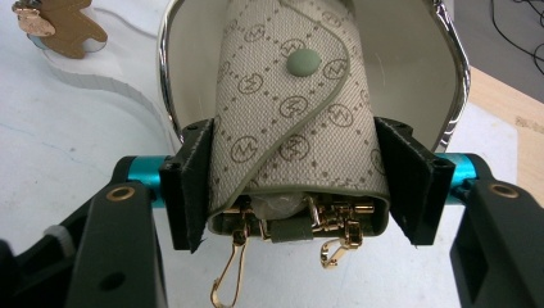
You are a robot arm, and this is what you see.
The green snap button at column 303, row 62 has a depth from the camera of 94 mm.
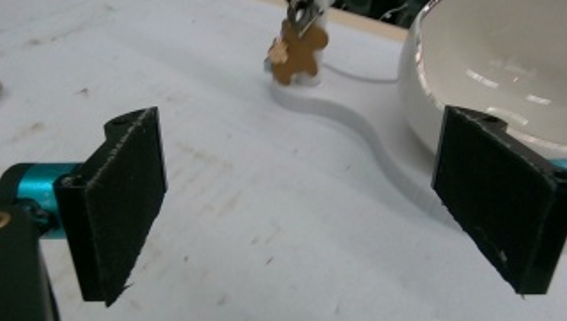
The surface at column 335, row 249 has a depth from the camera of 209 mm.
